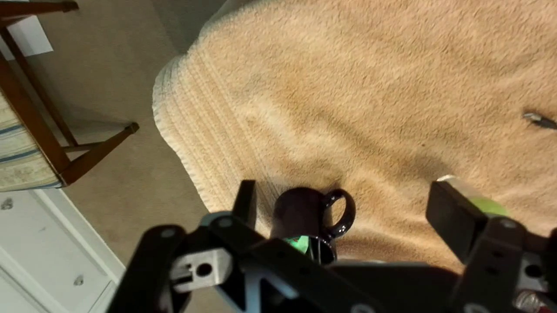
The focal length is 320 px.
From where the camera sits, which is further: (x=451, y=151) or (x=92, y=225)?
(x=92, y=225)

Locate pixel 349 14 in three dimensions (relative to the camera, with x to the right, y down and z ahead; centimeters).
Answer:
(7.2, -15.0, 33.4)

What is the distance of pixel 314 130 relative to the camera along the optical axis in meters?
0.391

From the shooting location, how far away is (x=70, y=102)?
1287 millimetres

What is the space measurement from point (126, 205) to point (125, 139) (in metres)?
0.440

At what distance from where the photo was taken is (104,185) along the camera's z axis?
1484mm

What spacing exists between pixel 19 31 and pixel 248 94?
126.8 cm

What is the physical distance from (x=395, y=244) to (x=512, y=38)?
291mm

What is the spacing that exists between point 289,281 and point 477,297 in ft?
0.142

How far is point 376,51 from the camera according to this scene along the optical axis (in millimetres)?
347

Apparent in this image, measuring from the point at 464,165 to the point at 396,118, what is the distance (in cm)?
10.7

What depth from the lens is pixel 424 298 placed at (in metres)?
0.083

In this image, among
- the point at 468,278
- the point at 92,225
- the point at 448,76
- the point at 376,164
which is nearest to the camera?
the point at 468,278

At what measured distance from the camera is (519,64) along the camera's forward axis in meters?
0.340

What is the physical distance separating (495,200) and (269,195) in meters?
0.294

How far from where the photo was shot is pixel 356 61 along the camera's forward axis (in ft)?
1.163

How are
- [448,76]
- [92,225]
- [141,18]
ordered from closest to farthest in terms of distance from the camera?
[448,76]
[141,18]
[92,225]

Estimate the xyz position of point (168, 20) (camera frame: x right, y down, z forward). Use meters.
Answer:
(-0.382, -0.464, 1.080)

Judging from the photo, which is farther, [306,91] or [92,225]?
[92,225]

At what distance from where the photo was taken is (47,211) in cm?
147.0

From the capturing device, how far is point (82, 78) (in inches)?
48.30

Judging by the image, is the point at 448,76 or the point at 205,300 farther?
the point at 205,300

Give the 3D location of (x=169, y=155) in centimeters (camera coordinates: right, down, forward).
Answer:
(-46.9, -0.7, 134.5)
